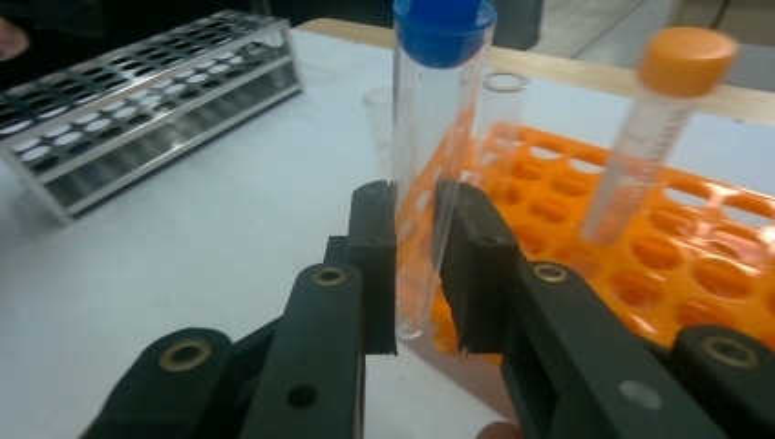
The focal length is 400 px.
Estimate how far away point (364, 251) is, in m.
0.08
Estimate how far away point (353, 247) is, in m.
0.08
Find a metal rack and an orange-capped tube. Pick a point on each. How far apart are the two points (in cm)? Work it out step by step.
Metal rack: at (101, 121), depth ≈ 32.2 cm
Orange-capped tube: at (690, 52), depth ≈ 10.5 cm
Offset in the image plane ≈ 31.6 cm
Depth offset = 32.2 - 10.5 = 21.7 cm
Total distance = √(offset in the image plane² + depth offset²) = √(31.6² + 21.7²) = 38.3 cm
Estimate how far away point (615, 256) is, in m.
0.16
